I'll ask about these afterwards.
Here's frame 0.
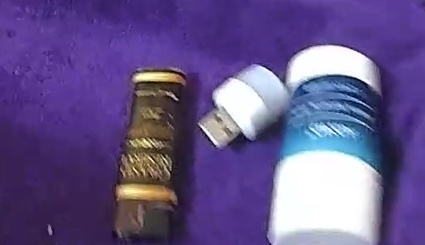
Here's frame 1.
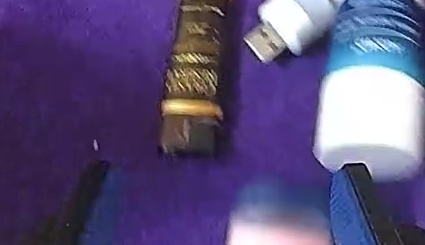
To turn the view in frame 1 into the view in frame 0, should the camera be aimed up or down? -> up
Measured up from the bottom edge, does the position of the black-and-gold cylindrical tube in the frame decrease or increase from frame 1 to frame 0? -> decrease
